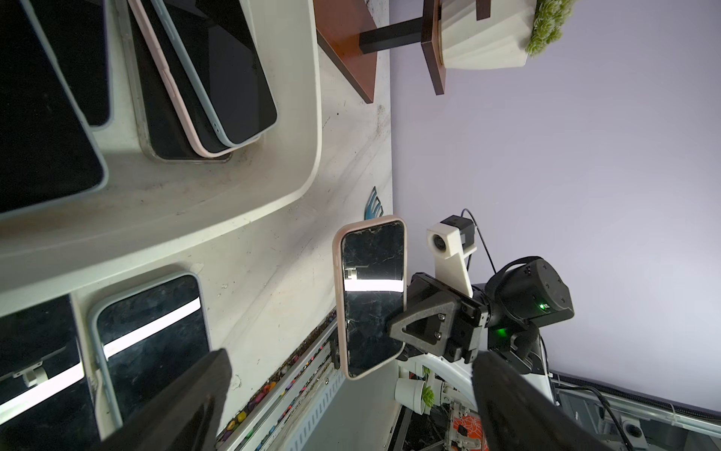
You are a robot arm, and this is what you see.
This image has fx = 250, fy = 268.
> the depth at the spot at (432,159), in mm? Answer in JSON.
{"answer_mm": 694}
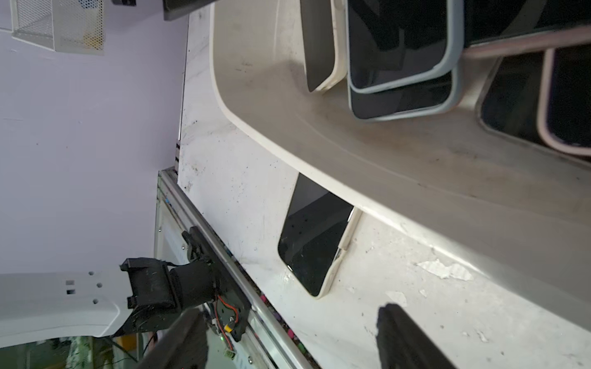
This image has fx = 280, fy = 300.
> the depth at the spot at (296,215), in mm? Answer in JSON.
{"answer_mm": 295}
